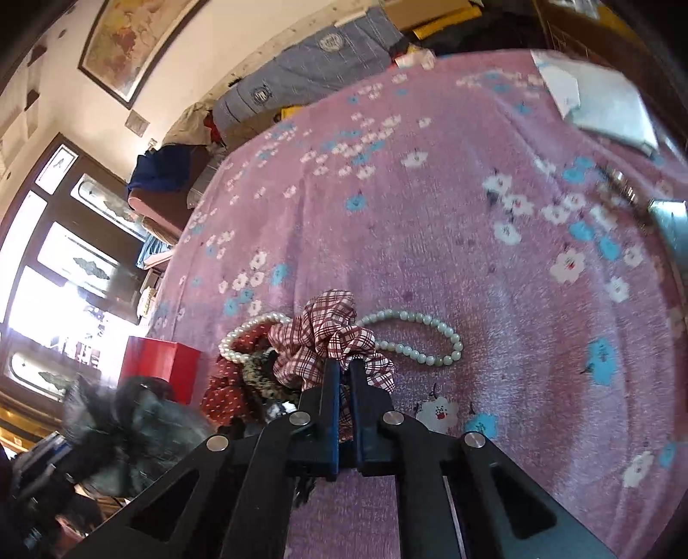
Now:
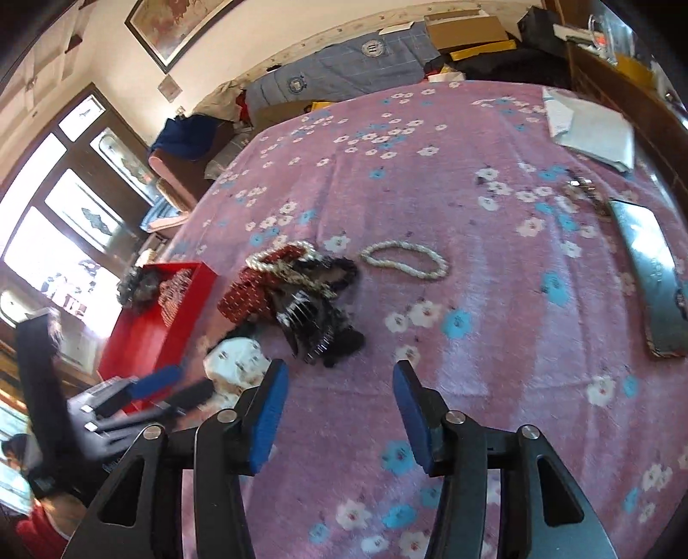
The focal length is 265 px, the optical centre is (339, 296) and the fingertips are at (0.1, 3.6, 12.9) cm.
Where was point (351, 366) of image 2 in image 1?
[354, 477]
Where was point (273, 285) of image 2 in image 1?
[251, 384]
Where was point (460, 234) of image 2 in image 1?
[477, 291]
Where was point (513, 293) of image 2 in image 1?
[551, 377]
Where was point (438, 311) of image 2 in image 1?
[455, 415]
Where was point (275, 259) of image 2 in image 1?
[250, 344]
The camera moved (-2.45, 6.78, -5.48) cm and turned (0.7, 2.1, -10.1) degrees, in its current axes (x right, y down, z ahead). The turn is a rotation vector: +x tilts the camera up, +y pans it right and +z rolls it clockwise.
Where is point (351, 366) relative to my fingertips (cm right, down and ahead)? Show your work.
In image 1: (354, 477)
Lens distortion: too large to triangulate
Depth by eye ≈ 19.5 cm
Right of the camera = (x − centre x) × depth ÷ focal length = (351 − 339) × 19.5 ÷ 265 = 0.9 cm
Down from the camera = (y − centre y) × depth ÷ focal length = (366 − 296) × 19.5 ÷ 265 = 5.2 cm
Offset = (right, down, depth) − fingertips = (0.9, 5.2, 19.5) − (0.1, 3.6, 12.9) = (0.8, 1.6, 6.6) cm
Would closing now pinch that exact spot? no
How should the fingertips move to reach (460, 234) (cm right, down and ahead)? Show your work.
In image 1: (477, 291)
Lens distortion: too large to triangulate
Depth by eye ≈ 21.1 cm
Right of the camera ≈ 10.6 cm
Down from the camera ≈ -5.5 cm
Offset = (right, down, depth) − fingertips = (10.6, -5.5, 21.1) − (0.1, 3.6, 12.9) = (10.5, -9.1, 8.2) cm
Would closing now pinch that exact spot? no
